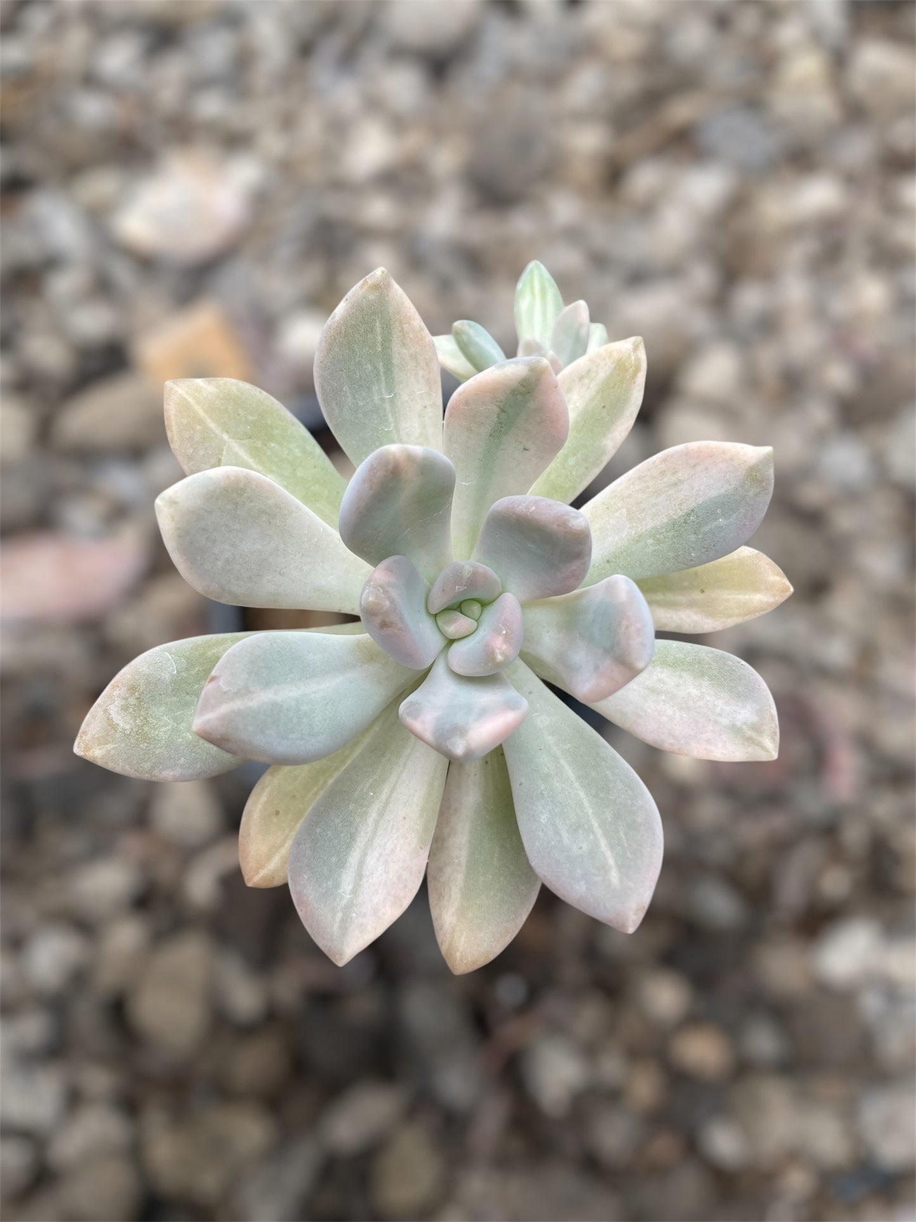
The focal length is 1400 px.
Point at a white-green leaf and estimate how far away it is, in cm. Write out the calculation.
Pixel: (582, 812)
Edges: (516, 663), (635, 926)
Span in the image = √((635 − 516)² + (926 − 663)²) = 289 px
True span ≈ 4.0 cm
Distance = focal length × true span ÷ span in the image = 1400 × 4.0 ÷ 289 = 19.4 cm
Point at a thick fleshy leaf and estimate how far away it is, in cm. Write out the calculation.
Pixel: (366, 841)
Edges: (325, 954), (408, 734)
Span in the image = √((408 − 325)² + (954 − 734)²) = 235 px
True span ≈ 3.3 cm
Distance = focal length × true span ÷ span in the image = 1400 × 3.3 ÷ 235 = 19.7 cm
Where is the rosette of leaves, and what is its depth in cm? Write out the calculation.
Pixel: (447, 627)
Edges: (242, 822), (750, 446)
Span in the image = √((750 − 242)² + (822 − 446)²) = 632 px
True span ≈ 8.8 cm
Distance = focal length × true span ÷ span in the image = 1400 × 8.8 ÷ 632 = 19.5 cm
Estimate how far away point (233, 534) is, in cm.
18.5
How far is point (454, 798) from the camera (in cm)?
20.8
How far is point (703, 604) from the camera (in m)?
0.208
